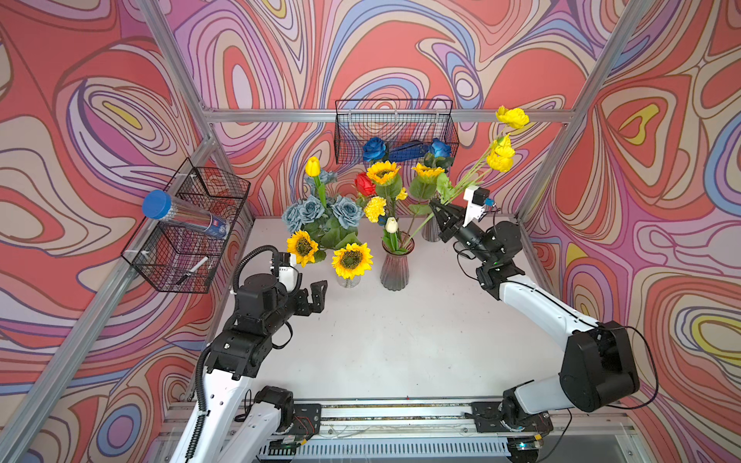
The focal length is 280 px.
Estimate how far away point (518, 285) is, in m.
0.582
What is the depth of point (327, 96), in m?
0.889
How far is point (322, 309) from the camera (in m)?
0.628
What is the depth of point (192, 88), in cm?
83.1
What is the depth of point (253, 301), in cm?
48.6
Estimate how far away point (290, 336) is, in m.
0.592
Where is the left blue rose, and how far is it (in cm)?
(374, 149), 75.5 cm
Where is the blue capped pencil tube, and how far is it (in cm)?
(163, 206), 62.4 cm
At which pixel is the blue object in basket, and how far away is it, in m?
(414, 149), 0.917 m
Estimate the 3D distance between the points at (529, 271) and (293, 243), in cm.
86.5
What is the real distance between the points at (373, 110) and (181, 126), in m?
0.578
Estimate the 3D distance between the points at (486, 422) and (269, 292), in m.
0.652
